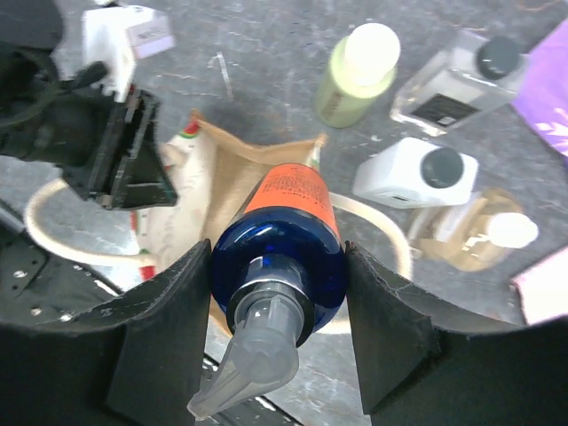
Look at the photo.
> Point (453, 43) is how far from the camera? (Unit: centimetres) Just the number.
32.6
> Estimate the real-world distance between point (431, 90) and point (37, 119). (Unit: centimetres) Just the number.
34.9
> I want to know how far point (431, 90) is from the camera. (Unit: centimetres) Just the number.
35.9
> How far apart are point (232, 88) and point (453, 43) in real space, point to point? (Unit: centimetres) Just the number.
27.1
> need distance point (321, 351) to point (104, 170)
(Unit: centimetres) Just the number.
35.2
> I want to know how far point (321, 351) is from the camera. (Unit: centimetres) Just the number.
46.6
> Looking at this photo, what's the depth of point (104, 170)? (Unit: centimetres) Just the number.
26.3
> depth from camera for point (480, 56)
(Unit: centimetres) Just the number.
30.5
